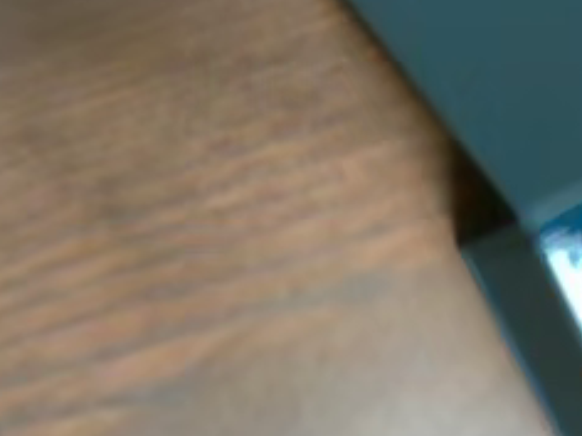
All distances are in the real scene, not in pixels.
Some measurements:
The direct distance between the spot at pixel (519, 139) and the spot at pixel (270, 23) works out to 12.0 cm.
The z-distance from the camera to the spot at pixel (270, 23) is 32.1 cm.
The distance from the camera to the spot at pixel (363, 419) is 30.7 cm.
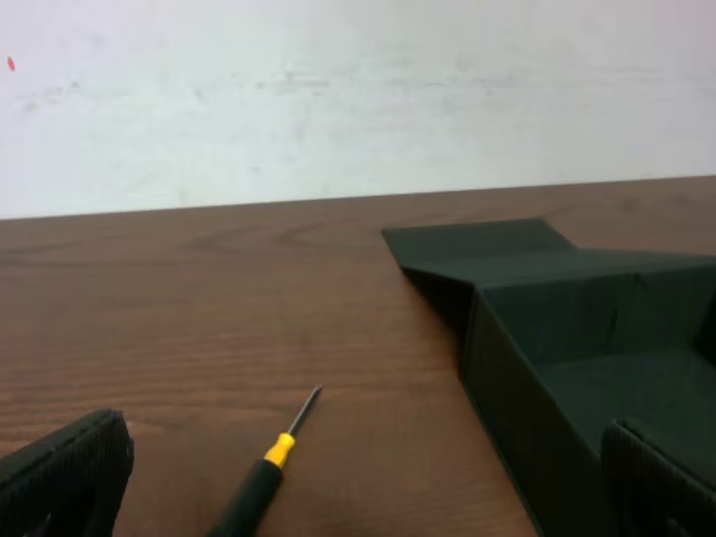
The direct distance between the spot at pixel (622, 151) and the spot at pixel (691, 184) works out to 12.9 cm.
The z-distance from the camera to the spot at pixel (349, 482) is 27.6 cm.
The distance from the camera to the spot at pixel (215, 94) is 51.7 cm.
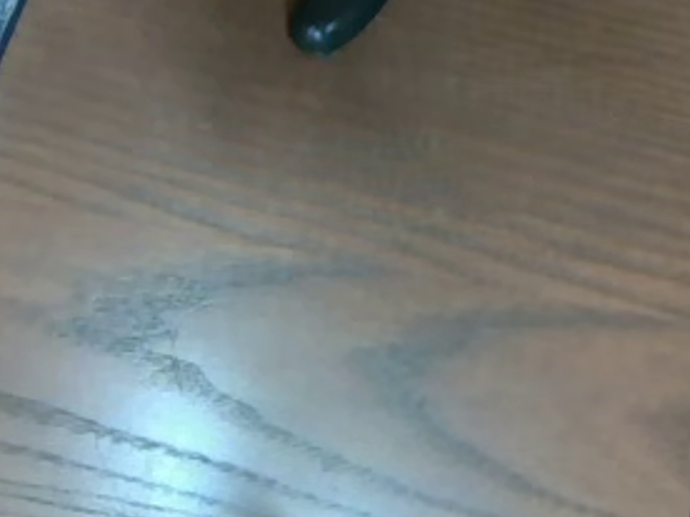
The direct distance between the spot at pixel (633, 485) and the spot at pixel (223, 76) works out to 20.4 cm.
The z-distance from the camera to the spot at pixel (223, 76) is 26.9 cm.
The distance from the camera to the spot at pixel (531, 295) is 28.6 cm.
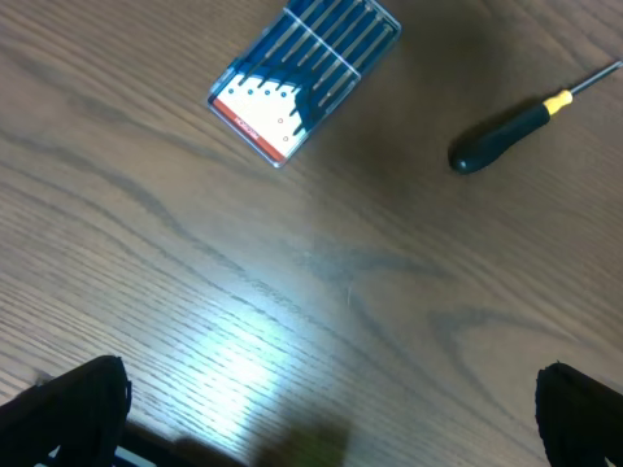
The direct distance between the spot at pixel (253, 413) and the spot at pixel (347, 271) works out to 12.2 cm.
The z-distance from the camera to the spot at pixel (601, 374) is 30.1 cm.
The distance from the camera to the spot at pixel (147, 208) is 30.4 cm.
